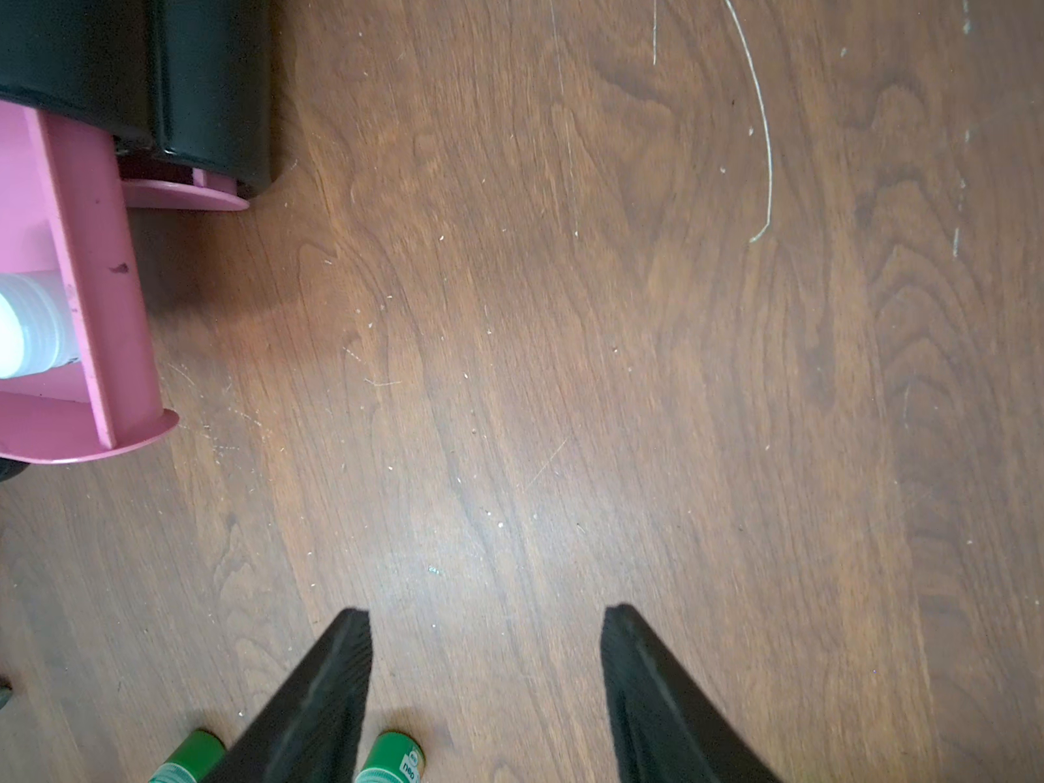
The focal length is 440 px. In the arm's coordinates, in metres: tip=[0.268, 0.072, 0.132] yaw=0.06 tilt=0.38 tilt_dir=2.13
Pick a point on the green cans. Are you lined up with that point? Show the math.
Green cans: at (392, 755)
Spot straight below the gripper: (543, 462)
Gap right in the picture ≈ -0.079 m
Gap up in the picture ≈ -0.161 m
Picture right, in the arm's axes = (cos(yaw), sin(yaw)) = (cos(0.06), sin(0.06)) = (0.998, 0.060)
Picture up, in the arm's axes = (-sin(yaw), cos(yaw)) = (-0.060, 0.998)
Move = gap right * picture right + gap up * picture up = -0.079 * (0.998, 0.060) + (-0.161) * (-0.060, 0.998) = (-0.069, -0.165) m
New position = tip + move = (0.268, 0.072) + (-0.069, -0.165) = (0.199, -0.093) m
Distance to move = sqrt((-0.069)^2 + (-0.165)^2) = 0.179 m
Lined up (within 0.02 m)? 0.179 >= 0.02, so no
